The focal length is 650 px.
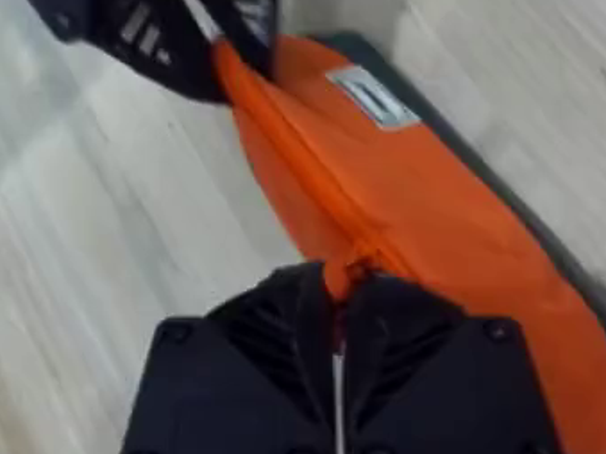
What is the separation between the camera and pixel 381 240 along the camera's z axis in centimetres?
20.9

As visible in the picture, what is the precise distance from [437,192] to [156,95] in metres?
0.200

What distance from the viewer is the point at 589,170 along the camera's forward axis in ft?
0.886

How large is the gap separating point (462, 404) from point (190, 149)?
0.873ft

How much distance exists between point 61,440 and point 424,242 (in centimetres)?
28.9

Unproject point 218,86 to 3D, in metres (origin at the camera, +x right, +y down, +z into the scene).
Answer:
(-0.031, -0.052, 0.247)

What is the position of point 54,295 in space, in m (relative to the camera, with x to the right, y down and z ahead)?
(-0.150, 0.042, 0.403)

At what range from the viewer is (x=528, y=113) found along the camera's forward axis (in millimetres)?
282

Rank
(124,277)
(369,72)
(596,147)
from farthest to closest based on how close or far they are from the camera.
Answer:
(124,277) → (369,72) → (596,147)

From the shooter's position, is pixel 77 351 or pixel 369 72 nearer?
pixel 369 72

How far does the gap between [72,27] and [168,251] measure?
16.5 cm

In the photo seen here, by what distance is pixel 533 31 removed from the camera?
281 mm

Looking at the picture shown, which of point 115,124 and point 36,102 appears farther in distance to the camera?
point 36,102

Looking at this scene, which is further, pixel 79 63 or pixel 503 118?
pixel 79 63

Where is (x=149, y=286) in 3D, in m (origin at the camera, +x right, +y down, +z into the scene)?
(-0.086, 0.034, 0.372)

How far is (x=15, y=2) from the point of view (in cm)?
42.3

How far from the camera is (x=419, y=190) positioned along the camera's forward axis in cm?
23.0

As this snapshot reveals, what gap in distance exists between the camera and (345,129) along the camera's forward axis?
9.42 inches

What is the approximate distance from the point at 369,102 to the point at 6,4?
11.33 inches

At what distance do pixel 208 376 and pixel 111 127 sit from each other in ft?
0.920

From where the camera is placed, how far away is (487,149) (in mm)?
289

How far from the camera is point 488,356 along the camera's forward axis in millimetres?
135

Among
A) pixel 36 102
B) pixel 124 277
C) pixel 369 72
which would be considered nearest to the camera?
pixel 369 72
